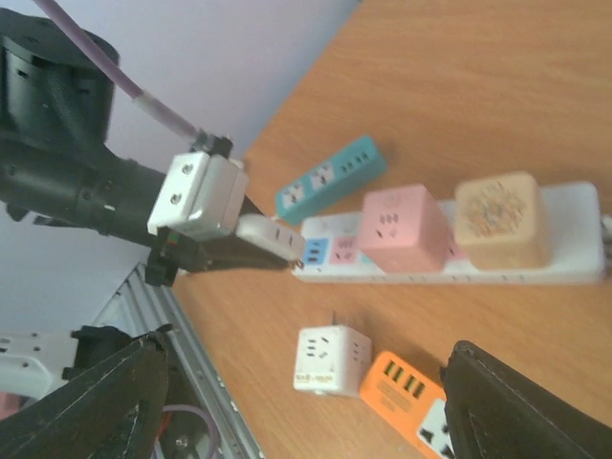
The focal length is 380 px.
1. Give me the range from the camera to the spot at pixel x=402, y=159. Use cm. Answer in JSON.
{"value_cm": 47.1}
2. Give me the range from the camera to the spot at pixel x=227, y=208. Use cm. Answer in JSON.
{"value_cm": 20.9}
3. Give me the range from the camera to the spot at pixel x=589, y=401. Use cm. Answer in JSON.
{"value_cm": 25.9}
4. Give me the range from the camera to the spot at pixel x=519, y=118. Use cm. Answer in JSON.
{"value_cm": 39.7}
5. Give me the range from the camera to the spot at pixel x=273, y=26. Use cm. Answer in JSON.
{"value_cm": 71.0}
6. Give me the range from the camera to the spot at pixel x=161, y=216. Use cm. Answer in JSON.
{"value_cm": 21.7}
